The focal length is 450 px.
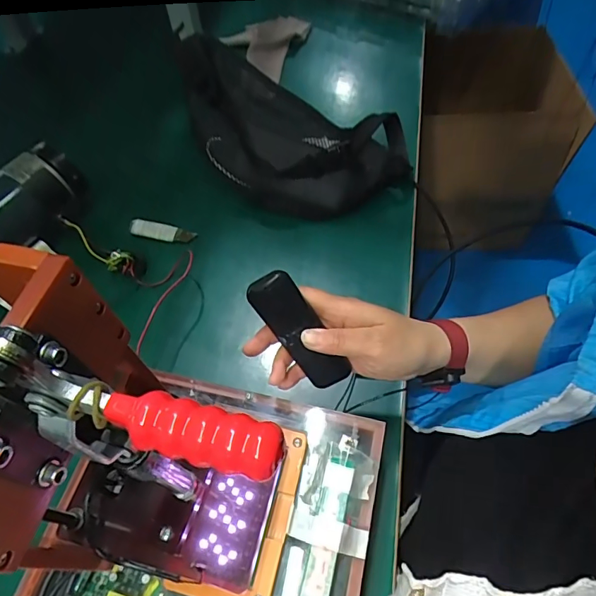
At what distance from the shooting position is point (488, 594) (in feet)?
0.78

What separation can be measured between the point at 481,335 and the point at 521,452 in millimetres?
127

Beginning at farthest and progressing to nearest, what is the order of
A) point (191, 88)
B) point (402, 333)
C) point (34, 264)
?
1. point (191, 88)
2. point (402, 333)
3. point (34, 264)

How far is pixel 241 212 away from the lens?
592 millimetres

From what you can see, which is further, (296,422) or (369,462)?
(296,422)

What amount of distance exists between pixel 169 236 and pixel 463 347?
0.39 m

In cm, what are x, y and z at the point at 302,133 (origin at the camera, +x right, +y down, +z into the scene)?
(0.6, -20.5, 55.8)

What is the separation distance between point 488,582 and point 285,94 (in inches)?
19.90

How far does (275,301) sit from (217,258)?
25.2 centimetres

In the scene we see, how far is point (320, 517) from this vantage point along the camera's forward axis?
30.9 cm

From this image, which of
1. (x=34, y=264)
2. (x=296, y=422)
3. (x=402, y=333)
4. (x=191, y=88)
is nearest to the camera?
(x=34, y=264)

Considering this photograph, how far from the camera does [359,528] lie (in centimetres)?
32.8

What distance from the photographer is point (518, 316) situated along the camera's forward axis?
410 mm

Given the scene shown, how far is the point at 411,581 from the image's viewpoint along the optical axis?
0.980 ft

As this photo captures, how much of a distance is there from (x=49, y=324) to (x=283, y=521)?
22.2 cm

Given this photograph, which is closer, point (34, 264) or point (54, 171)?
point (34, 264)

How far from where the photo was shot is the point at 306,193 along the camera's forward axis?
583mm

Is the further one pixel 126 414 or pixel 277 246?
pixel 277 246

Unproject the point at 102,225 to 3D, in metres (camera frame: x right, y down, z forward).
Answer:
(-0.254, -0.094, 0.580)

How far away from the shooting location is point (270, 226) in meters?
0.60

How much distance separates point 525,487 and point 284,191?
43.5 cm

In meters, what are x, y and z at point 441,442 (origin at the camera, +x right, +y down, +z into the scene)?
(0.114, 0.114, 0.355)

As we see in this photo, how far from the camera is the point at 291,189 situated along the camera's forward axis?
581mm
